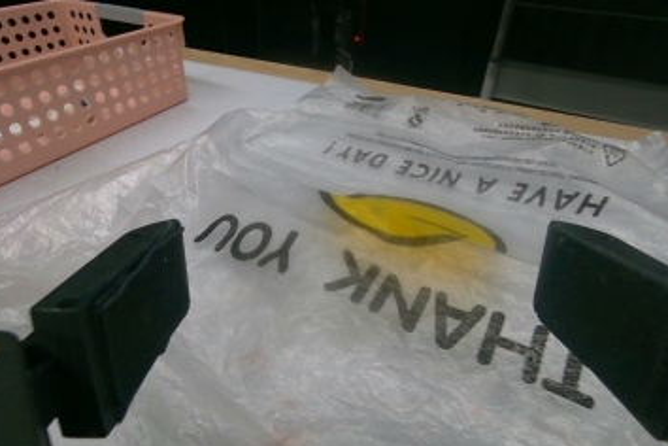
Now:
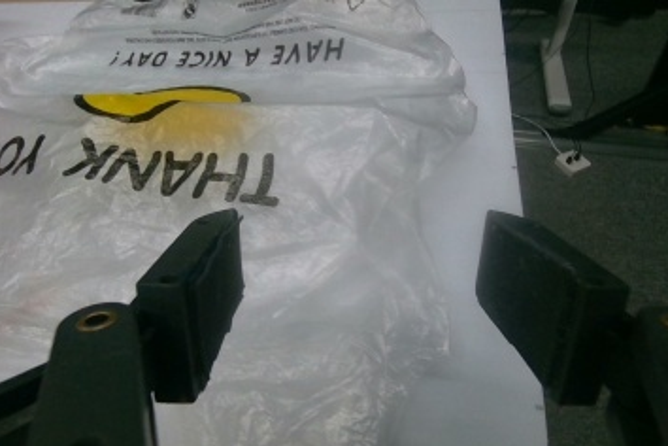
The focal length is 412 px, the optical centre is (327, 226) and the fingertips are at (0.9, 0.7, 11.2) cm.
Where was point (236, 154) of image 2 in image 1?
[531, 322]
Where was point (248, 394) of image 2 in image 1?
out of view
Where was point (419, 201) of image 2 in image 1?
out of view
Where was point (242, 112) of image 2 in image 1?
[513, 263]
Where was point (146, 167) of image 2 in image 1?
[412, 303]
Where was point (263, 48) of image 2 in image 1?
[501, 180]
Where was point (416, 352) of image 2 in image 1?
out of view
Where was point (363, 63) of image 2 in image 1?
[627, 229]
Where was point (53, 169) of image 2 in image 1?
[312, 277]
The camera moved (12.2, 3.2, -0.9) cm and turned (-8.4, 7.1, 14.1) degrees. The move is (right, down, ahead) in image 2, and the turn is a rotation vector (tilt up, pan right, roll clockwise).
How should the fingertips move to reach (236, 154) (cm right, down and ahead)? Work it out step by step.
Match in image 1: (531, 322)
Lens distortion: small
With the camera's turn undone = (531, 322) rotated by (8.4, -7.1, -14.1) degrees = (478, 214)
Disparity in x = 478 - 236 = 242 px
Pixels from centre = 478 - 327 = 151 px
Depth = (focal length · move right - pixels from centre · move ahead) / disparity = (412 · 12.2 - 151 · (-0.9)) / 242 = (5026.4 - (-135.9)) / 242 = 5162.3 / 242 = 21.3 cm
Right of the camera = (x - centre x) · depth / focal length = (236 - 327) · 21.3 / 412 = -4.7 cm
Down from the camera = (y - centre y) · depth / focal length = (154 - 226) · 21.3 / 412 = -3.7 cm
Offset = (right, down, depth) - fingertips = (-4.7, -3.7, 21.3) - (0.9, 0.7, 11.2) = (-5.6, -4.4, 10.1) cm
Is that point where the fingertips would close? no
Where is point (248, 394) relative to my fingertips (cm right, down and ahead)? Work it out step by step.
Match in image 1: out of view, so can't triangulate
Depth ≈ 15.0 cm
Right of the camera = (x - centre x) · depth / focal length = (248 - 327) · 15.0 / 412 = -2.9 cm
Down from the camera = (y - centre y) · depth / focal length = (394 - 226) · 15.0 / 412 = 6.1 cm
Offset = (right, down, depth) - fingertips = (-2.9, 6.1, 15.0) - (0.9, 0.7, 11.2) = (-3.8, 5.4, 3.8) cm
Is that point where the fingertips would close? no
